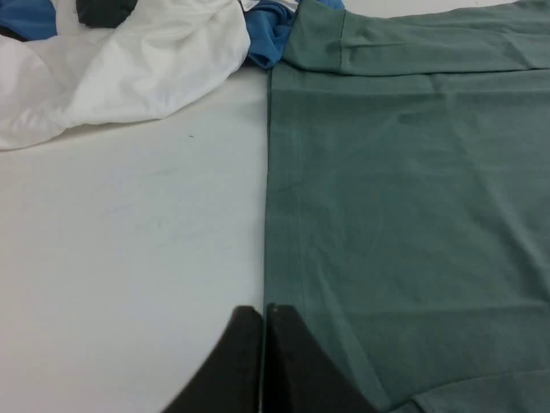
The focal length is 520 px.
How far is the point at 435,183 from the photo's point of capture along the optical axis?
1.162ft

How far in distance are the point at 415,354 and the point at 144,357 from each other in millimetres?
135

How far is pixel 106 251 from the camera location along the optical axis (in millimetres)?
315

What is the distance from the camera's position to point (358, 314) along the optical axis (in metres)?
0.275

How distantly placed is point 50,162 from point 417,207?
26.9 cm

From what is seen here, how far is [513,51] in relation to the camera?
481 millimetres

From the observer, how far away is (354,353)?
10.11 inches

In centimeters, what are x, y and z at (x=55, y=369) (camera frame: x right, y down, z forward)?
(-10.9, 8.1, 25.4)

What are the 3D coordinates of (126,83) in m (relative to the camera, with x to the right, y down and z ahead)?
(-0.123, -0.102, 0.425)

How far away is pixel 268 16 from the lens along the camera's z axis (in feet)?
1.671

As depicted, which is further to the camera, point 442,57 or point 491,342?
point 442,57

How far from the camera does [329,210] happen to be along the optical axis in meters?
0.338

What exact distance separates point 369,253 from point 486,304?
0.067 meters

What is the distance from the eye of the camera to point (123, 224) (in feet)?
1.095

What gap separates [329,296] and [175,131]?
20.4 centimetres

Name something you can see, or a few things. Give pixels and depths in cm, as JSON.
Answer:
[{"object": "hem", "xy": [270, 201], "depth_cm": 34.6}]

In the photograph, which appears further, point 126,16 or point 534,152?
point 126,16

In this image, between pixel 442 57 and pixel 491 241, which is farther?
pixel 442 57
